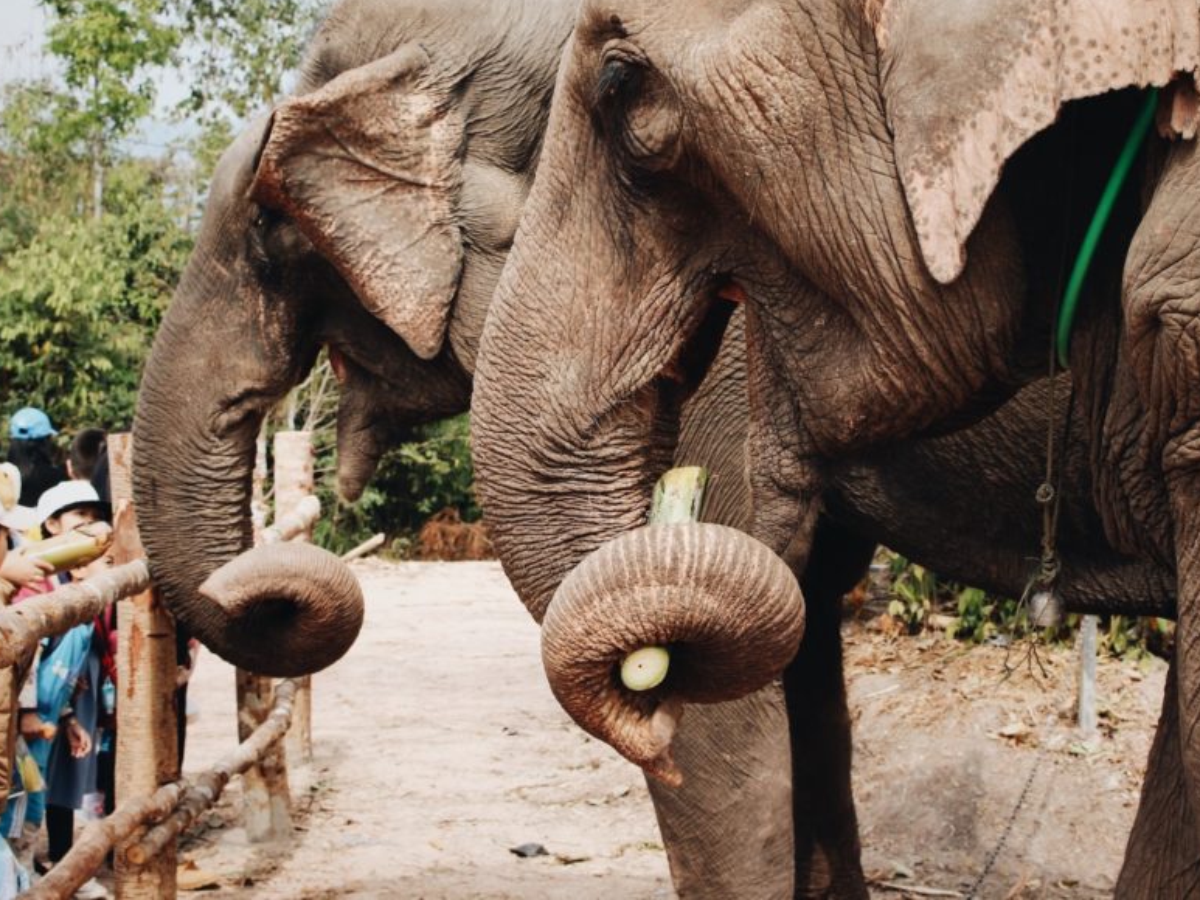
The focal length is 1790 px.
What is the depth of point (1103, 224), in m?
2.516
